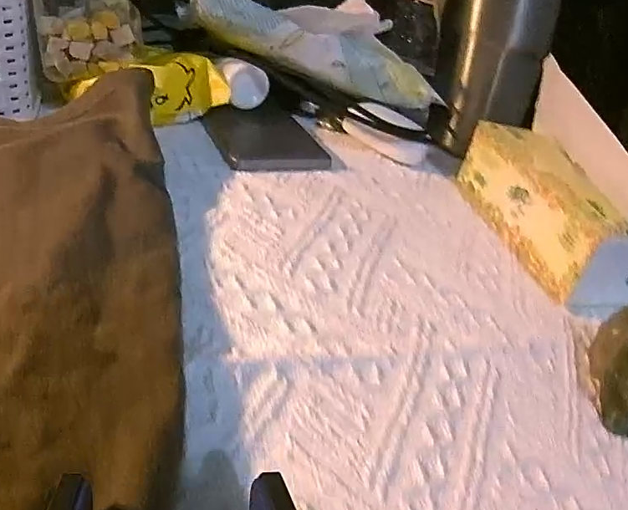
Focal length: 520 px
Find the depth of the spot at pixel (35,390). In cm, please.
13.4
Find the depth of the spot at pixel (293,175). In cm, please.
30.1
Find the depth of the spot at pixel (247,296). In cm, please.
20.7
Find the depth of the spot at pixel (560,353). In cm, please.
22.9
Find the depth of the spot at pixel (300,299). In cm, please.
21.3
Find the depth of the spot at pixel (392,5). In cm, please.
42.5
